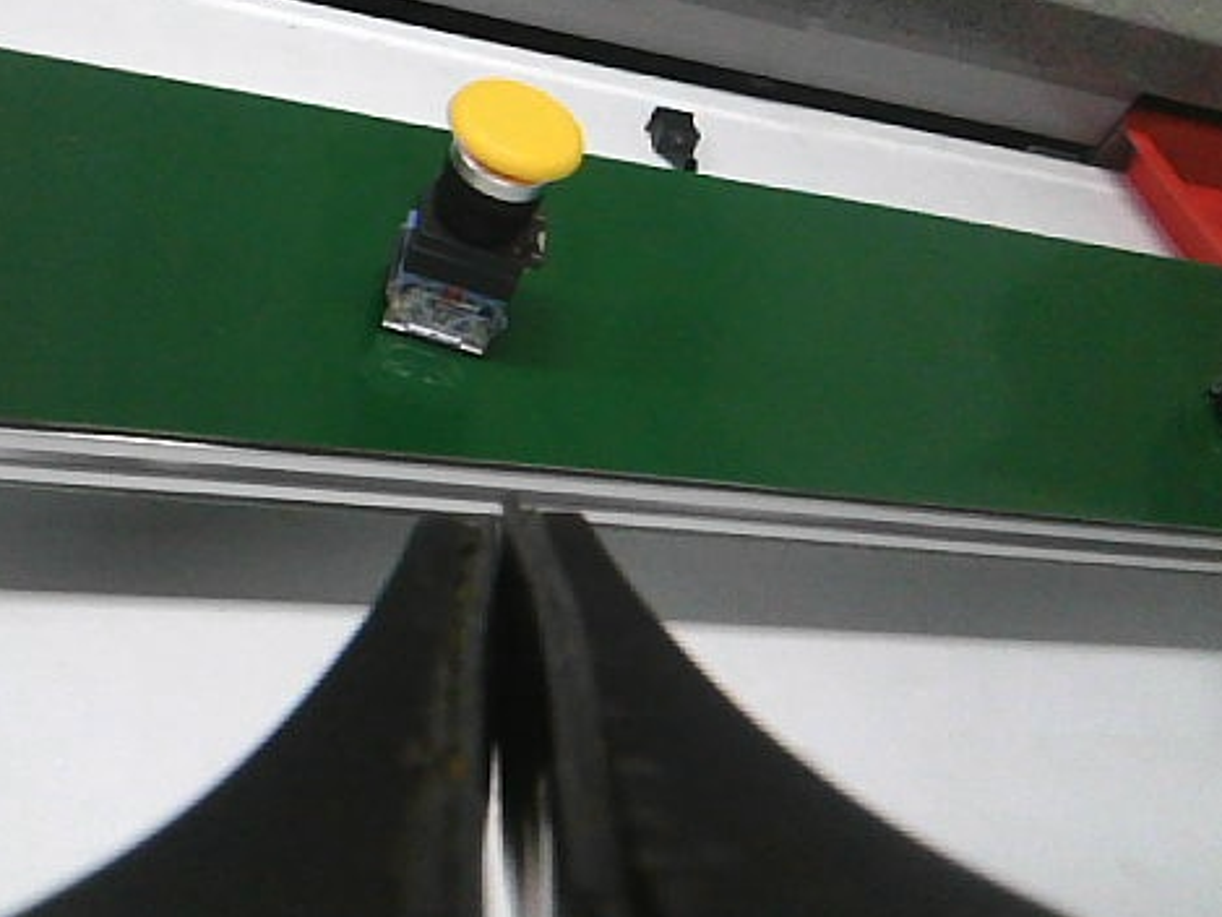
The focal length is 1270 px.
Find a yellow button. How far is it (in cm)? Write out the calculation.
Location: (517, 128)
Opposite edges: (452, 105), (580, 157)
Size in pixels = √((580 - 452)² + (157 - 105)²) = 138 px
Real size ≈ 3.6 cm
Depth = focal length × real size / size in pixels = 1270 × 3.6 / 138 = 33.1 cm
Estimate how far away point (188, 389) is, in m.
0.335
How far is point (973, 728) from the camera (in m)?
0.434
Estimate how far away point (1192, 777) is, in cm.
44.9
